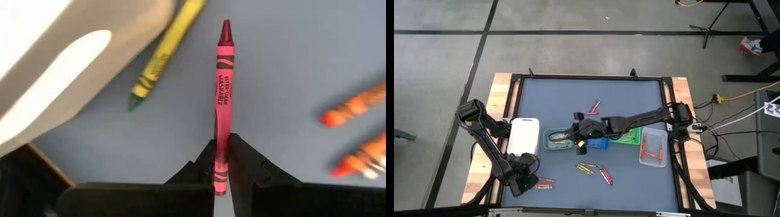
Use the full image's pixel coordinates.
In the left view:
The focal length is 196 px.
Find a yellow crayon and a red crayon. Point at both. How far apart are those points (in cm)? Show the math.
Yellow crayon: at (157, 60), depth: about 11.2 cm
Red crayon: at (223, 90), depth: about 9.2 cm
Offset in the image plane: about 4.0 cm
Depth offset = 11.2 - 9.2 = 2.0 cm
Total distance = sqrt(offset in the image plane^2 + depth offset^2) = sqrt(4.0^2 + 2.0^2) = 4.5 cm
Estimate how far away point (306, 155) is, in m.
0.126
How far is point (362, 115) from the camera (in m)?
0.118
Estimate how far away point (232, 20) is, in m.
0.109
